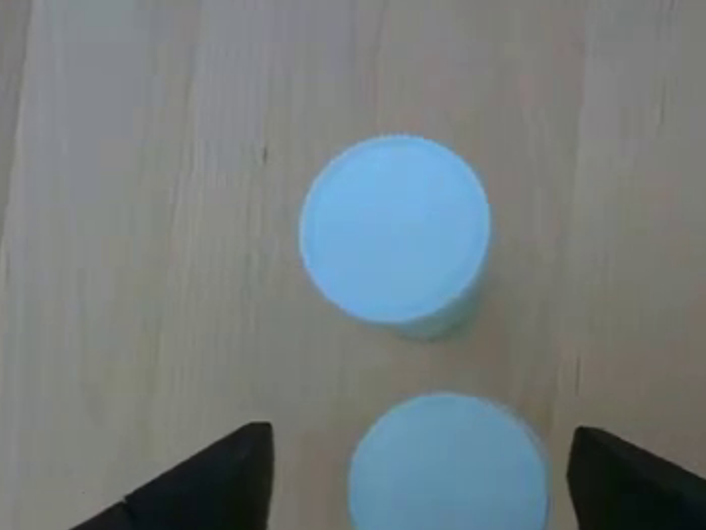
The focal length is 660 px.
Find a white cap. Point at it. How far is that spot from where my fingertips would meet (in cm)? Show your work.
Where the fingertips would meet: at (425, 460), depth ≈ 11.0 cm
White cap: at (450, 462), depth ≈ 8.6 cm
Forward = object depth − fingertip depth = 8.6 − 11.0 = -2.4 cm
Right of the fingertips ≈ 0.1 cm
Down from the fingertips ≈ -0.4 cm
Total distance = √(forward² + right² + down²) = √((-2.4)² + 0.1² + (-0.4)²) = 2.4 cm
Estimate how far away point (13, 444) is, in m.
0.167
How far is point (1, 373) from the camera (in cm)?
16.9
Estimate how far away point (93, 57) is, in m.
0.170
